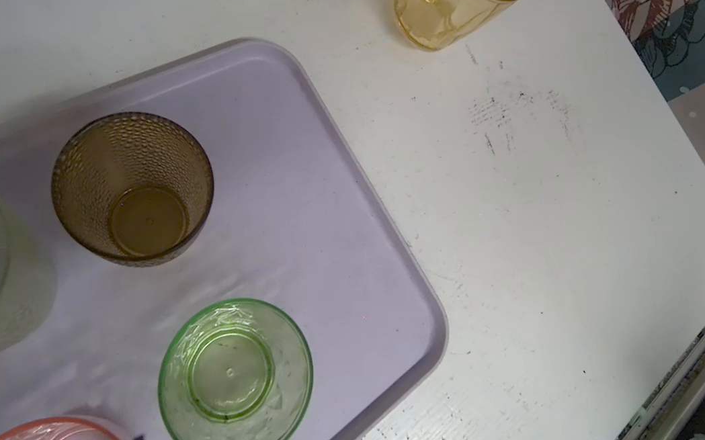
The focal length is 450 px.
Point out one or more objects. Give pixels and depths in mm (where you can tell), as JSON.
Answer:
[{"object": "green glass", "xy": [234, 382]}, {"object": "tray", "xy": [340, 207], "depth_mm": 347}]

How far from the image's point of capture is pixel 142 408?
0.279 meters

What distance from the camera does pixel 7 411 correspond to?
259 millimetres

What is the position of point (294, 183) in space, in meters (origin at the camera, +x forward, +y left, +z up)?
(0.340, 0.043, 0.026)

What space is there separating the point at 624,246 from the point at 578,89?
0.518 feet

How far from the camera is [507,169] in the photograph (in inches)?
16.15

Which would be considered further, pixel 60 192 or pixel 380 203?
pixel 380 203

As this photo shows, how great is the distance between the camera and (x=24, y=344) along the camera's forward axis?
0.268 meters

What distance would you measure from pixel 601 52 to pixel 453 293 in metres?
0.325

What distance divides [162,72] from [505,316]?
31.4 cm

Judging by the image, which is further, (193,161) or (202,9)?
(202,9)

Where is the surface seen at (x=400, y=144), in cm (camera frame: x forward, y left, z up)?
(38.0, -4.1, 6.0)

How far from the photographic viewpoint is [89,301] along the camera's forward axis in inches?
11.16

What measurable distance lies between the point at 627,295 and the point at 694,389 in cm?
10.4

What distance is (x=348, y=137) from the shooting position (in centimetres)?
36.7

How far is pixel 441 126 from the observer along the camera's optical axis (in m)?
0.398

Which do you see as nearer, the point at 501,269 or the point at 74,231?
the point at 74,231

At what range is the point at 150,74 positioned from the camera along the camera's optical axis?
32.7 cm
